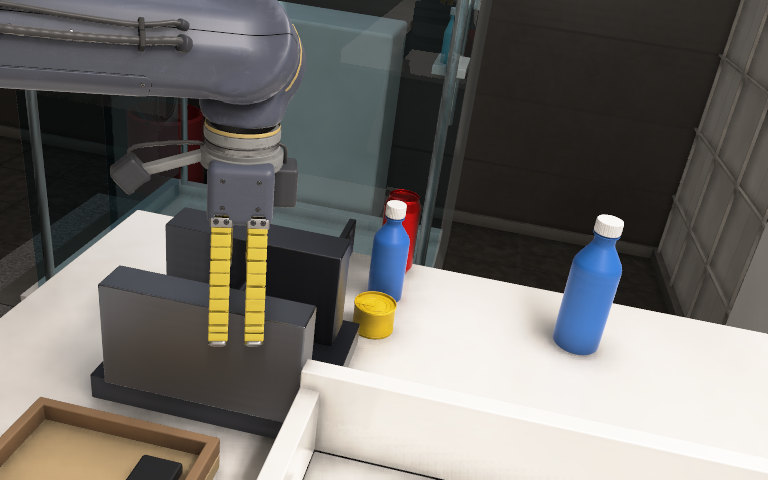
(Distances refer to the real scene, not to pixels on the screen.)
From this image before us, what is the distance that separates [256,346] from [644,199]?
9.046 ft

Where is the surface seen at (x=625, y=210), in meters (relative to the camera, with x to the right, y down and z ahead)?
(1.054, -0.129, 3.096)

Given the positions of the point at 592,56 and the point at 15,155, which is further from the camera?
the point at 15,155

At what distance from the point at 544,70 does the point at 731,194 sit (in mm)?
928

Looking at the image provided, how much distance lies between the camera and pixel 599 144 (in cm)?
299.4

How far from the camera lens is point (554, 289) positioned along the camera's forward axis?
9.159 ft

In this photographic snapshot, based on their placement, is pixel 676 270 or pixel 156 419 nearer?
pixel 156 419

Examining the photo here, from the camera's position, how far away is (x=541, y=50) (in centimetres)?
287.5

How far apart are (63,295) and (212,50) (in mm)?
502

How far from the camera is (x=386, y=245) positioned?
91.6 cm

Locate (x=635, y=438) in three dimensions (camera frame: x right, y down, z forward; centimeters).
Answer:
(22.1, 17.4, 62.3)

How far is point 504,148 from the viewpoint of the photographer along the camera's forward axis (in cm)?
307.8

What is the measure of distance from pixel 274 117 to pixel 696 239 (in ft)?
7.912

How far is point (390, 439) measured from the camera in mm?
667

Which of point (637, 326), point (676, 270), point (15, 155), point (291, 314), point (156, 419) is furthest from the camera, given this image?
point (15, 155)

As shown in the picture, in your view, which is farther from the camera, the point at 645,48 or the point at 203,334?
the point at 645,48

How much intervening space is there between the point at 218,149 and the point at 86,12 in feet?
0.465

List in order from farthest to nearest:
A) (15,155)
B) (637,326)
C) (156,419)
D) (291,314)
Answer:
(15,155) → (637,326) → (156,419) → (291,314)

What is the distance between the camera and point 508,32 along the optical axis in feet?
9.413

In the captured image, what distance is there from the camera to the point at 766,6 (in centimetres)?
234.8

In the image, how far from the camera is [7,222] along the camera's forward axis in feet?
8.991

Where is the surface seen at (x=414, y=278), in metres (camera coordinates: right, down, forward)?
(0.044, 0.056, 1.031)

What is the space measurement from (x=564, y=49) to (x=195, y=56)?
2.573 m
